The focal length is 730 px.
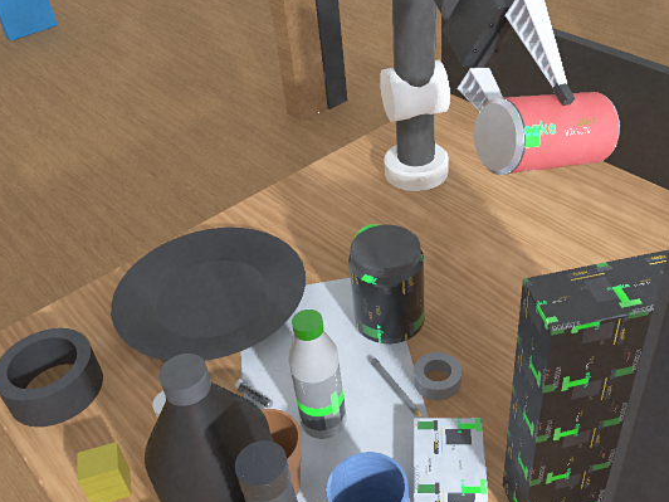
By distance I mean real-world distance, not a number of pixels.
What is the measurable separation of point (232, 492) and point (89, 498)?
1.060ft

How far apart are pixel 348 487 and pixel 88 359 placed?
0.347 meters

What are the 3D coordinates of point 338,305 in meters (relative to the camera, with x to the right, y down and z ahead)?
(0.006, 0.070, 0.949)

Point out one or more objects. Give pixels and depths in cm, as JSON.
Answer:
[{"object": "block", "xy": [103, 474], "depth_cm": 73.9}, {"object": "mug", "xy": [372, 500], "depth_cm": 72.5}, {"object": "bottle", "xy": [204, 472], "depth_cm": 49.0}, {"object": "pencil", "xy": [396, 388], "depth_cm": 82.7}]

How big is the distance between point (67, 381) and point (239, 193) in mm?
1705

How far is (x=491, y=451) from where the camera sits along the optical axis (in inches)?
30.02

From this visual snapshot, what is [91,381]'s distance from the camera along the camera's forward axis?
0.861 m

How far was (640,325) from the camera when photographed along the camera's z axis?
51.7cm

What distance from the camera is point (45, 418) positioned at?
0.841 metres

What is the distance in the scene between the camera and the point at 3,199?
260.0 centimetres

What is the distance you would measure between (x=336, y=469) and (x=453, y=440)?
14.3 centimetres

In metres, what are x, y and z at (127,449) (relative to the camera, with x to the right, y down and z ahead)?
(-0.223, 0.215, 0.814)

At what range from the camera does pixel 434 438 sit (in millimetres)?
748

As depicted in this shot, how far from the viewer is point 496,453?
759 millimetres

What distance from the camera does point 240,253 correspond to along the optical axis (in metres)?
1.033
